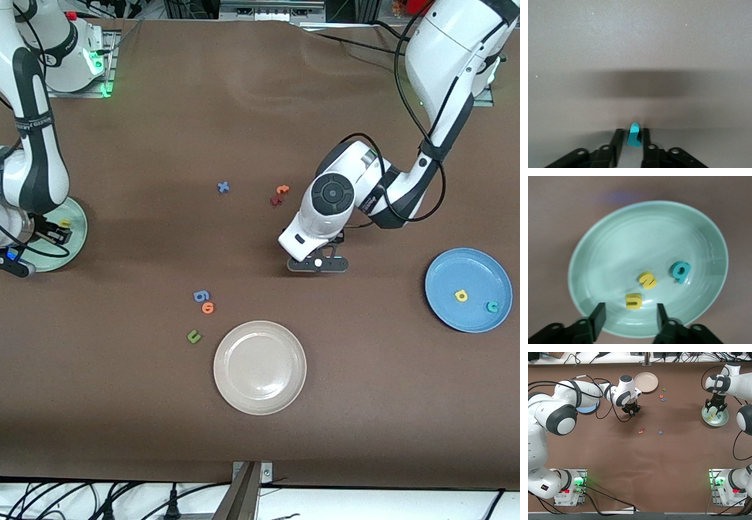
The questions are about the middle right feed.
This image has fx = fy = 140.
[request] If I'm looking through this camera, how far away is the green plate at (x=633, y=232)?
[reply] About 15.8 centimetres.
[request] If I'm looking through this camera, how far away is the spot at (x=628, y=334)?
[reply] About 20.8 centimetres.
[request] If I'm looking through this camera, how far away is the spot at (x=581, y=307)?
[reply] About 17.1 centimetres.
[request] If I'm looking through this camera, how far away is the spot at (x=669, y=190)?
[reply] About 14.8 centimetres.
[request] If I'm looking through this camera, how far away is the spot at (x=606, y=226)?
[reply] About 14.2 centimetres.
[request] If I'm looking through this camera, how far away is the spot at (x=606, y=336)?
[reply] About 23.9 centimetres.
